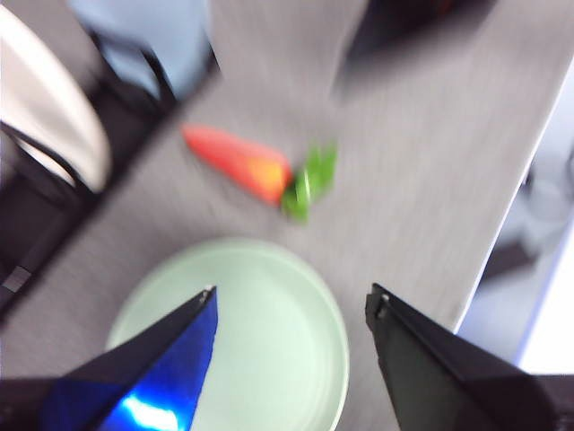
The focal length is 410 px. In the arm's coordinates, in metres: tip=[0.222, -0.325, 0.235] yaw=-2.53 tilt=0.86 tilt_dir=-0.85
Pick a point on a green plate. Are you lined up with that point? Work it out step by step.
Green plate: at (243, 333)
Spot straight below the gripper: (332, 382)
Offset right in the image ≈ -0.075 m
Offset up in the image ≈ 0.040 m
Image right, in the arm's axes = (cos(yaw), sin(yaw)) = (cos(-2.53), sin(-2.53)) = (-0.819, -0.574)
Image up, in the arm's axes = (-sin(yaw), cos(yaw)) = (0.574, -0.819)
Move = offset right · image right + offset up · image up = -0.075 · (-0.819, -0.574) + 0.040 · (0.574, -0.819) = (0.084, 0.010) m
Target = tip + move = (0.222, -0.325) + (0.084, 0.010) = (0.306, -0.315) m
Distance to move = √(0.084² + 0.010²) = 0.085 m
Lined up (within 0.02 m)? 0.085 ≥ 0.02, so no
